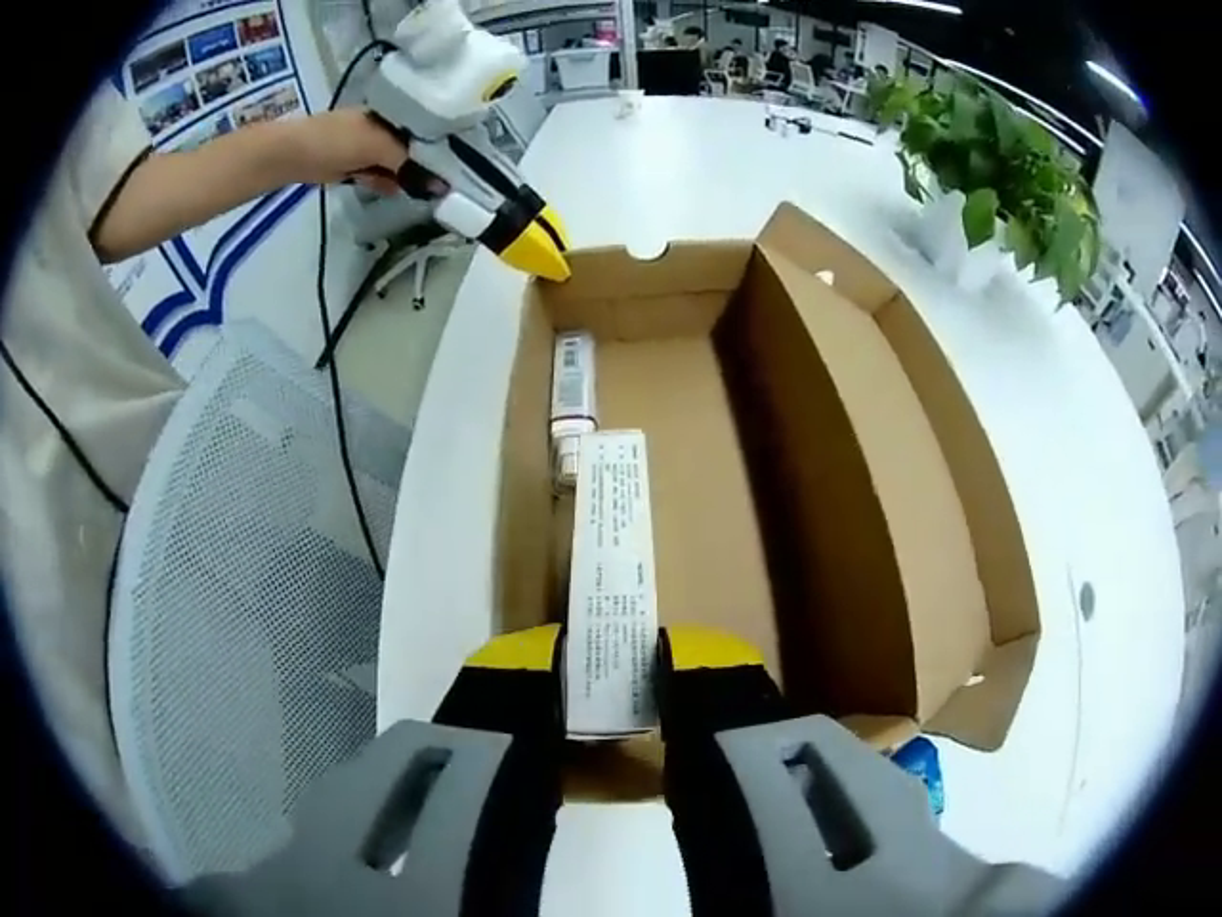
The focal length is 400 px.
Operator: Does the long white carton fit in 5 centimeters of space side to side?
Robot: Yes.
